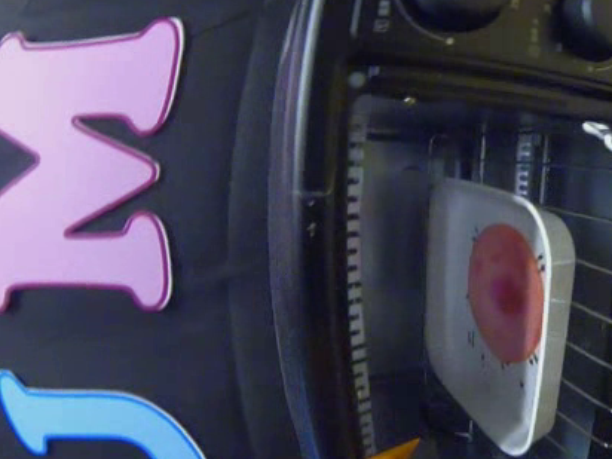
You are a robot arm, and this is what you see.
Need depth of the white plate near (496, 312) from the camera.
around 9.7 inches
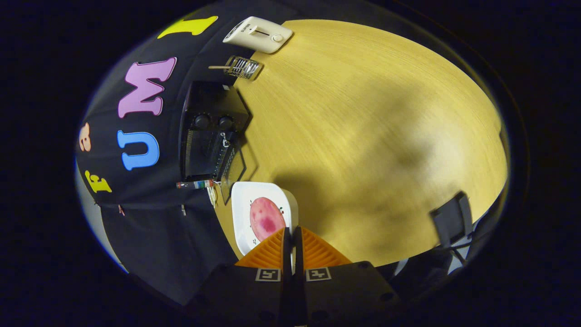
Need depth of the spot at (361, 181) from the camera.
around 8.1 inches
